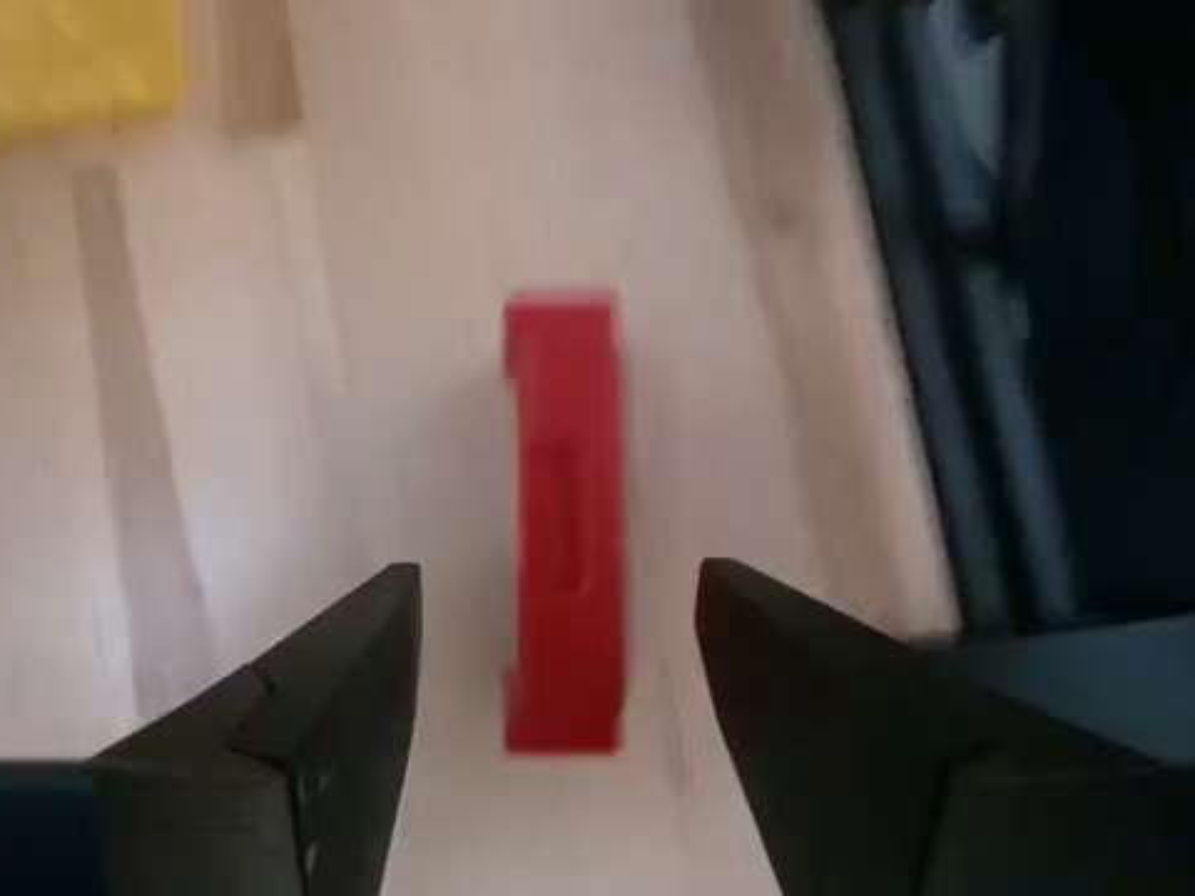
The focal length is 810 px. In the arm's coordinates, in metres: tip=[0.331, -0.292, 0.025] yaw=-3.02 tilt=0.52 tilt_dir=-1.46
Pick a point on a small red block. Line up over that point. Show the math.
Small red block: at (563, 508)
Where the gripper would land: (568, 596)
Error right in the picture ~ -0.001 m
Error up in the picture ~ 0.012 m
Picture right, in the arm's axes = (cos(yaw), sin(yaw)) = (cos(-3.02), sin(-3.02)) = (-0.993, -0.121)
Picture up, in the arm's axes = (-sin(yaw), cos(yaw)) = (0.121, -0.993)
Move = error right * picture right + error up * picture up = -0.001 * (-0.993, -0.121) + 0.012 * (0.121, -0.993) = (0.002, -0.012) m
Target = tip + move = (0.331, -0.292) + (0.002, -0.012) = (0.333, -0.304) m
Distance to move = sqrt(0.002**2 + (-0.012)**2) = 0.012 m
Lined up before the move (within 0.02 m)? 0.012 < 0.02, so yes
